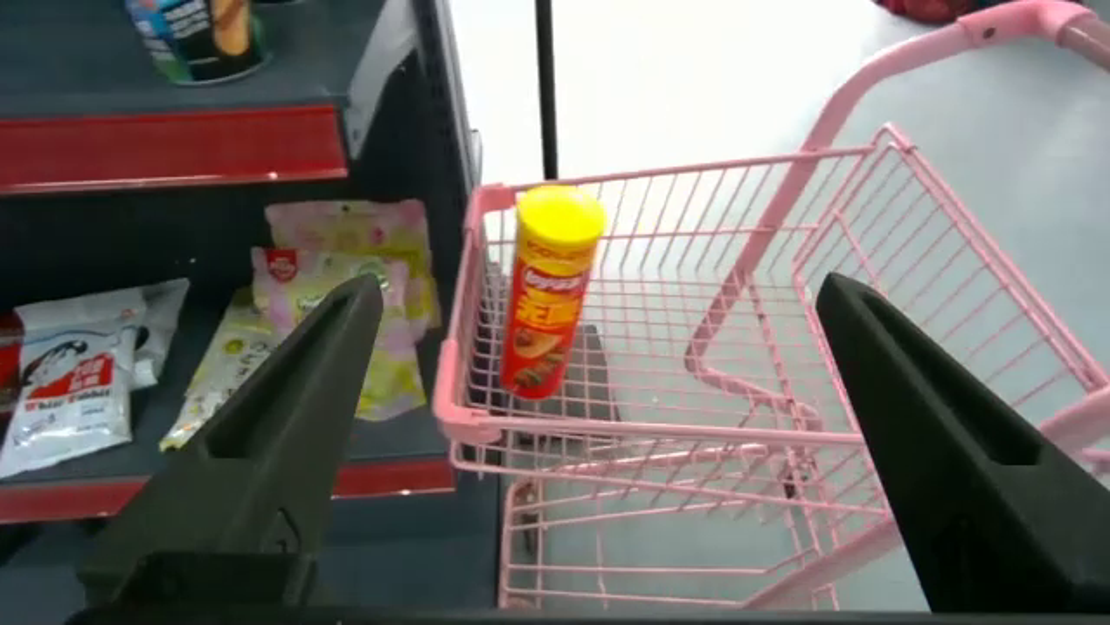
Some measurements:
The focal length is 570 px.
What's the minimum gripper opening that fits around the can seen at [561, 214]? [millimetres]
59
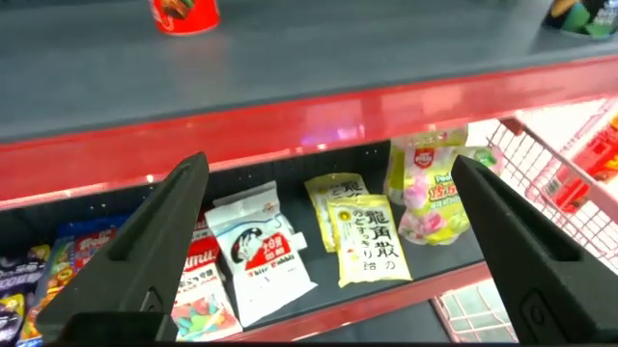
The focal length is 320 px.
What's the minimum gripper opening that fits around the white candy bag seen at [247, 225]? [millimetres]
119
